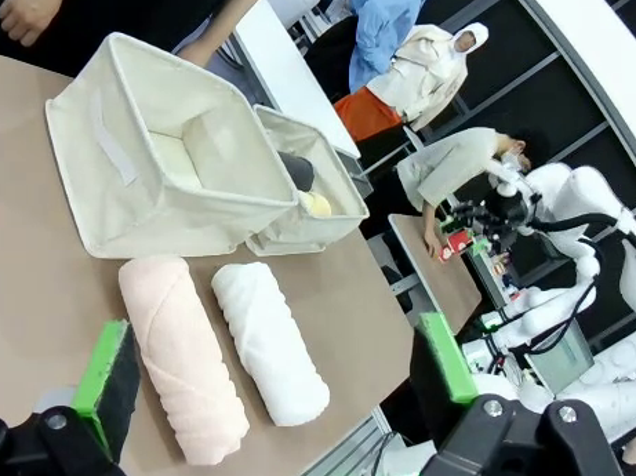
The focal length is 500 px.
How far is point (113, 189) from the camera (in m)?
0.501
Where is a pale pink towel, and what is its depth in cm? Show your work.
Pixel: (181, 355)
Edges: (147, 372), (217, 345)
Apparent size = sqrt((217 - 147)^2 + (372 - 345)^2) = 75 px
Real size: about 7.4 cm
Depth = focal length * real size / apparent size = 500 * 7.4 / 75 = 49.3 cm
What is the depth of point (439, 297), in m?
2.006
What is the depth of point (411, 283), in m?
2.098
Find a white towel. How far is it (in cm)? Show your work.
Pixel: (271, 345)
Edges: (232, 266), (307, 421)
Apparent size = sqrt((307 - 232)^2 + (421 - 266)^2) = 172 px
Real size: about 21.1 cm
Depth = focal length * real size / apparent size = 500 * 21.1 / 172 = 61.3 cm
